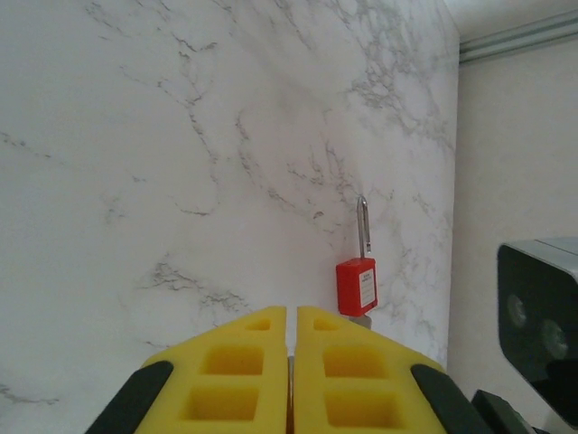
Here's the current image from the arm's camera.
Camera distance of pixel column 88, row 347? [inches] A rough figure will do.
Approx. 6 inches.

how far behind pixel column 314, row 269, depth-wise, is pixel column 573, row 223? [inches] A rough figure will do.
Approx. 11 inches.

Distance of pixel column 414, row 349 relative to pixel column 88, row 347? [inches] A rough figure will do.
Approx. 17 inches.

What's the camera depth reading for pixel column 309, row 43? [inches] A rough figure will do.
Approx. 11 inches.

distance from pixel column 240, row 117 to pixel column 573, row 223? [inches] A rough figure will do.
Approx. 23 inches.

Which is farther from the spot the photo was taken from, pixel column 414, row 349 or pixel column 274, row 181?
Pixel column 414, row 349.

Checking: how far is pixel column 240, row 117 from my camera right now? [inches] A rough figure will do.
Approx. 9 inches.

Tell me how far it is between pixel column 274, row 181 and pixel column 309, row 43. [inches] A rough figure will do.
Approx. 5 inches.

